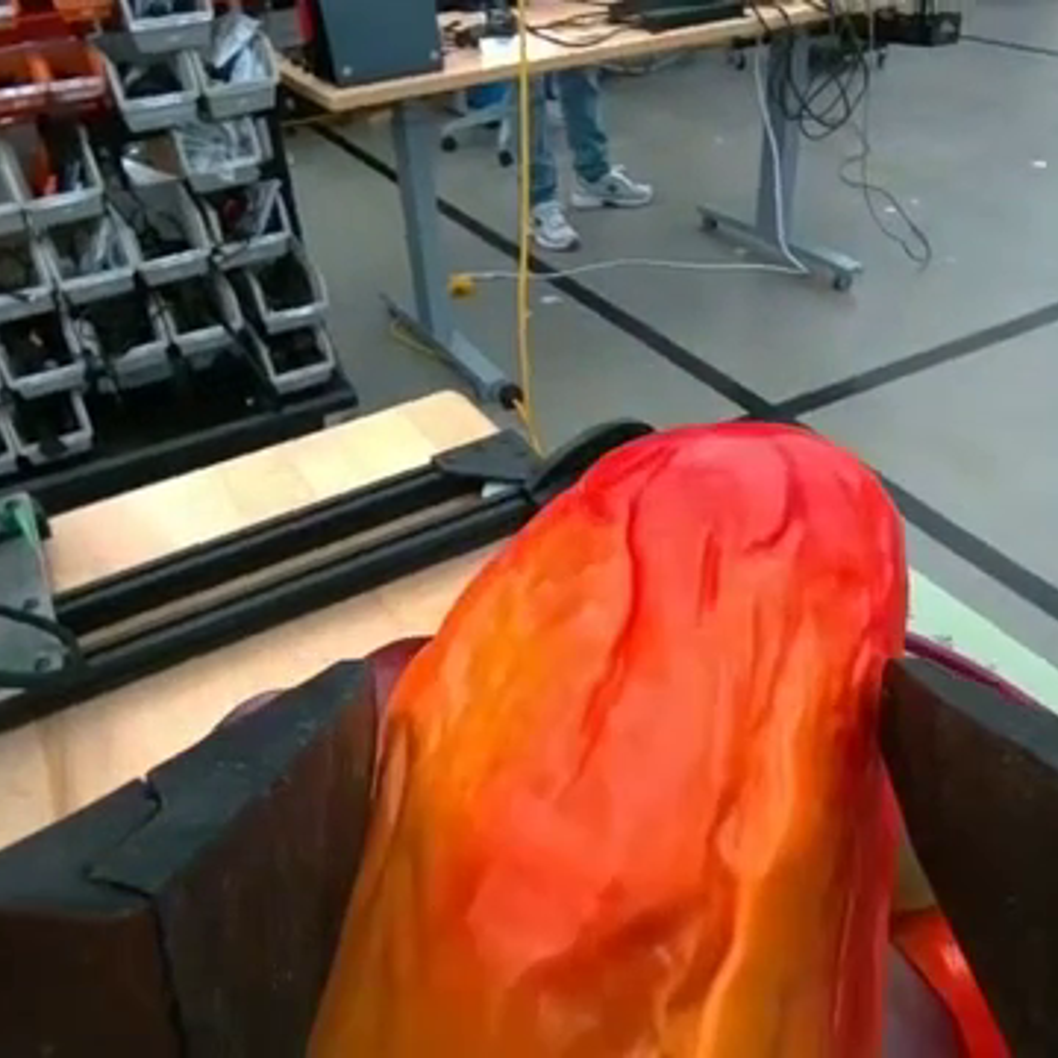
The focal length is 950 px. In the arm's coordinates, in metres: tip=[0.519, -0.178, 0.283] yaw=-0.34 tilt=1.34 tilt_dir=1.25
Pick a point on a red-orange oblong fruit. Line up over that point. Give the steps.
Red-orange oblong fruit: pixel (630, 865)
Spot straight below the gripper: (626, 693)
Gap right in the picture ≈ -0.001 m
Gap up in the picture ≈ -0.024 m
Picture right, in the arm's axes = (cos(yaw), sin(yaw)) = (cos(-0.34), sin(-0.34)) = (0.943, -0.333)
Picture up, in the arm's axes = (-sin(yaw), cos(yaw)) = (0.333, 0.943)
Move = gap right × picture right + gap up × picture up = -0.001 × (0.943, -0.333) + (-0.024) × (0.333, 0.943) = (-0.009, -0.022) m
Target = tip + move = (0.519, -0.178) + (-0.009, -0.022) = (0.510, -0.200) m
Distance to move = √((-0.009)² + (-0.022)²) = 0.024 m
Lined up to begin with (within 0.02 m)? 0.024 ≥ 0.02, so no
